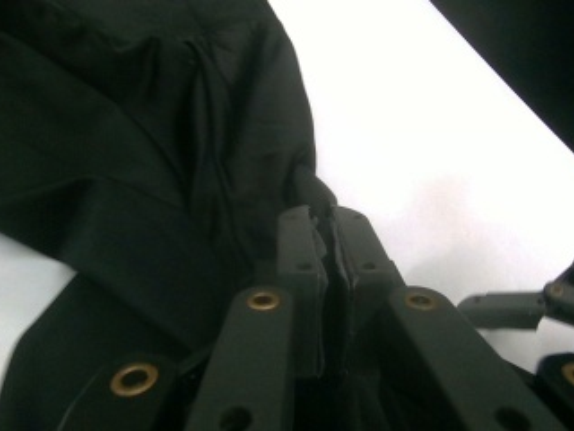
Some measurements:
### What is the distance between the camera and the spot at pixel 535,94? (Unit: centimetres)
48.3

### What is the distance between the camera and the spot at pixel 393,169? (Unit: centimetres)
27.8

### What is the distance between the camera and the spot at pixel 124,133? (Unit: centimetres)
17.6

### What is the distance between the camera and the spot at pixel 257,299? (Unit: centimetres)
7.4

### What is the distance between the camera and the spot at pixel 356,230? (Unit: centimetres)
9.7

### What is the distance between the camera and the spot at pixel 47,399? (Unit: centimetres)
11.1

